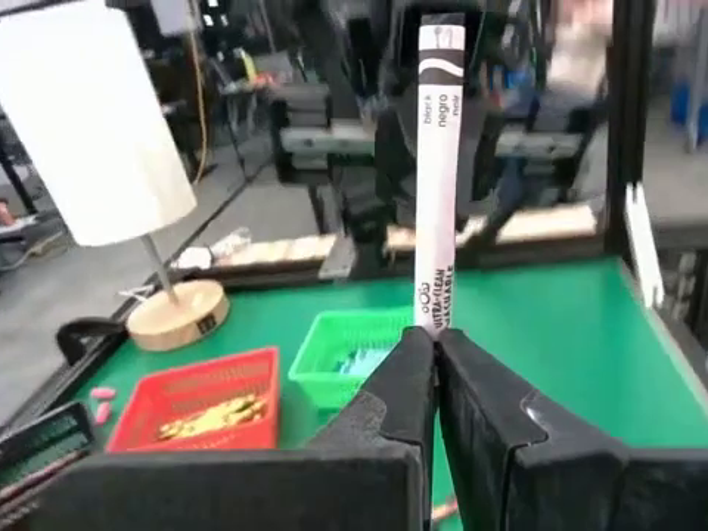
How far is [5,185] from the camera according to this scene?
3.408 metres

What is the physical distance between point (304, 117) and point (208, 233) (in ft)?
8.793

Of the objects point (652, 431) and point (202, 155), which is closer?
point (652, 431)

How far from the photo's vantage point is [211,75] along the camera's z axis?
3.505 metres

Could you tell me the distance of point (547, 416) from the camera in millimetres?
63

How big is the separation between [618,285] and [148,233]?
585 mm

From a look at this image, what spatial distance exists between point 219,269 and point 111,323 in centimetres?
19.3

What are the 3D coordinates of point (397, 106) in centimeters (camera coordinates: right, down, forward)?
(2.2, -8.0, 24.0)

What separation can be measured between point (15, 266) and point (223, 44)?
2.000 metres

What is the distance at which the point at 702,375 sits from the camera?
0.415 m

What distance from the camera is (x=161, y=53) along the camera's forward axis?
3.298m

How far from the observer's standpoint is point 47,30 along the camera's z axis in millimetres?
490

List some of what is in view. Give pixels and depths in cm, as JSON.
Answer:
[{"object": "black crayon", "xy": [437, 176], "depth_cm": 9.8}]

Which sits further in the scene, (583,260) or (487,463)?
(583,260)

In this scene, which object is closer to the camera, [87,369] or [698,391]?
[698,391]

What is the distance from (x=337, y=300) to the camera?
687 mm

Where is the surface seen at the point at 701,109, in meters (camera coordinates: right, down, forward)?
(2.140, -0.961, 2.771)

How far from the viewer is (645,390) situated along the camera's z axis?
16.61 inches
